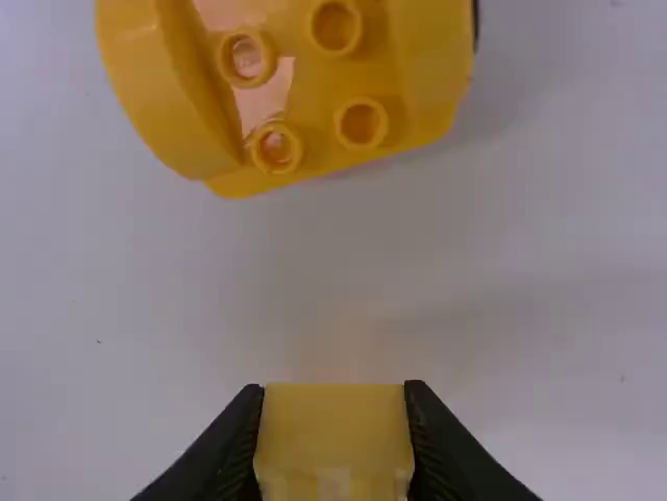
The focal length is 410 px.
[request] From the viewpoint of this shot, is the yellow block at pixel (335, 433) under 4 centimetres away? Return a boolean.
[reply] false
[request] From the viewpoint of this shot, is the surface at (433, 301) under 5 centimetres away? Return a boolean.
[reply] false
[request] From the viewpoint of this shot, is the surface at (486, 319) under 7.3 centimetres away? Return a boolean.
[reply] false
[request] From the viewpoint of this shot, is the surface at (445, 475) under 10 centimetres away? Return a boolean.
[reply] true
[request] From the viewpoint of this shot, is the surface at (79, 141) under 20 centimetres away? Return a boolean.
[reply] true
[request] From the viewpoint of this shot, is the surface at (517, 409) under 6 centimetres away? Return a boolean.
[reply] false
